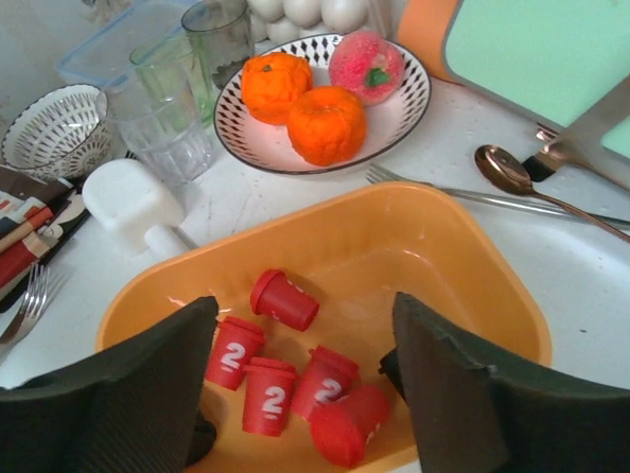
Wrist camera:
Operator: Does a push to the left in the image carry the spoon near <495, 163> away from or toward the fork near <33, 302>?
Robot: Toward
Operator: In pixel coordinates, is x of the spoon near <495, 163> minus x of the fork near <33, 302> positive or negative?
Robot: Positive
